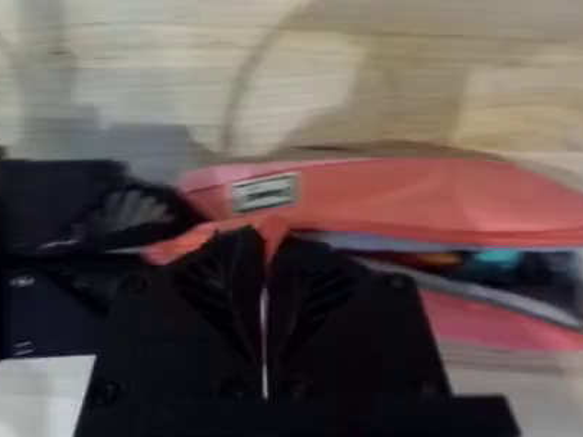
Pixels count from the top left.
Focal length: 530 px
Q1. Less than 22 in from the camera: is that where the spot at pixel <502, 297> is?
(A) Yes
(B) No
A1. A

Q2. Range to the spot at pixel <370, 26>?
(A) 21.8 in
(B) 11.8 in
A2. B

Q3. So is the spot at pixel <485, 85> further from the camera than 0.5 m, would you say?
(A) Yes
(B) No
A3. B

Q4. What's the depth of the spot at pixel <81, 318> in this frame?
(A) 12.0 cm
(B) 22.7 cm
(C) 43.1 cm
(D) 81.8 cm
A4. B

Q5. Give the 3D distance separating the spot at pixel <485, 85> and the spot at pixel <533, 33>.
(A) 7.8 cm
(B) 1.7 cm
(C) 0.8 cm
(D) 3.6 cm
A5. D

